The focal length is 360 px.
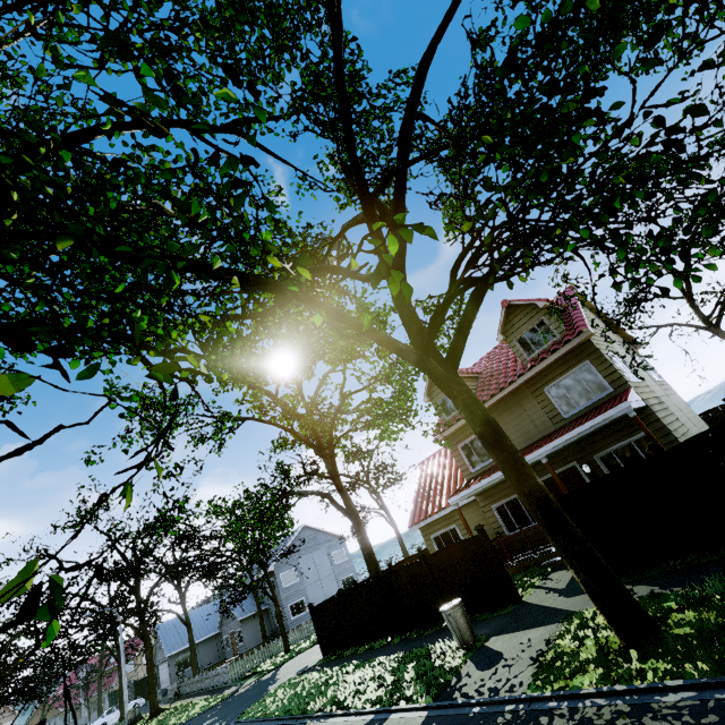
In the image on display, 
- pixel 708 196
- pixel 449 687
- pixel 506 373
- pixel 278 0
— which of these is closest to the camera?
pixel 708 196

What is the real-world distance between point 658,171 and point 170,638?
5528 centimetres

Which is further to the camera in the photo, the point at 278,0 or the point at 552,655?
the point at 278,0

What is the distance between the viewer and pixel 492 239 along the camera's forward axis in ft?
16.4

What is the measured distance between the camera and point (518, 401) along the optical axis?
1560cm

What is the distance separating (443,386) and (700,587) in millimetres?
5481

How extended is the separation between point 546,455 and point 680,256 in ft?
33.9

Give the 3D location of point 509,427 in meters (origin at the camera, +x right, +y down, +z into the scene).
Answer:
(6.42, 2.85, 15.87)

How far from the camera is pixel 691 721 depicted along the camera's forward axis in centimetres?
395

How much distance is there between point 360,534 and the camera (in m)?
19.7

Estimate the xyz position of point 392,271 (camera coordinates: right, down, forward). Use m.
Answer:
(0.20, -0.60, 2.39)

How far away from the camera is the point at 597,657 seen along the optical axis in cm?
592

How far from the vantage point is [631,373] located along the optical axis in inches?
572

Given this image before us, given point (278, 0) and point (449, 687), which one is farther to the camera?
point (278, 0)

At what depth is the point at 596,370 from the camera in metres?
13.5

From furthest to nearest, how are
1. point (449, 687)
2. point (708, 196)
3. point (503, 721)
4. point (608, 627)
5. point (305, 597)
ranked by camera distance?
point (305, 597) > point (449, 687) > point (608, 627) > point (503, 721) > point (708, 196)

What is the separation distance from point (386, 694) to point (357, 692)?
1.86m

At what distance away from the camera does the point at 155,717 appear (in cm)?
2539

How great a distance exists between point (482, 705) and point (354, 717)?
13.2 ft

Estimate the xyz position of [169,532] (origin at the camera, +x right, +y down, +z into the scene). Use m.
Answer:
(-6.49, 5.73, 12.18)

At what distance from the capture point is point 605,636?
6406 millimetres

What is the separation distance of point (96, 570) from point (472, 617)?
501 inches

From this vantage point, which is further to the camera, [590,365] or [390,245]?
[590,365]
